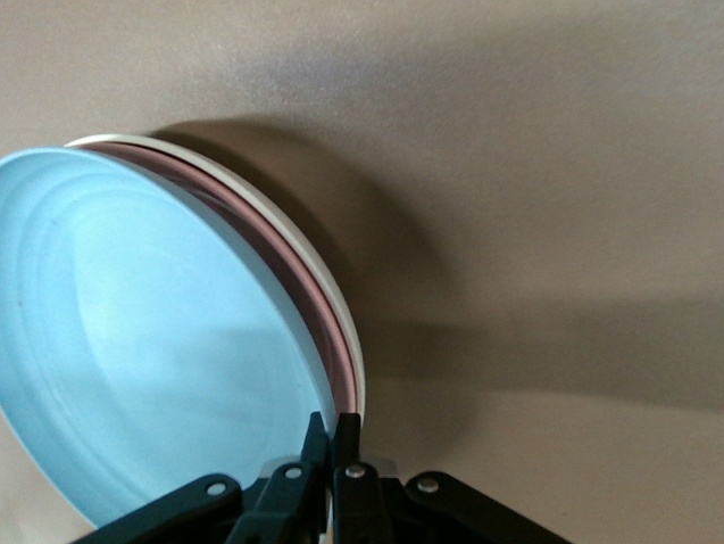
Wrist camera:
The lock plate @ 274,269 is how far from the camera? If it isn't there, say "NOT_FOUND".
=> NOT_FOUND
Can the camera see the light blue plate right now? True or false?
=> True.
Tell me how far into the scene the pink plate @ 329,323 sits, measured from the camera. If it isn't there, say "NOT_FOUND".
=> 15 centimetres.
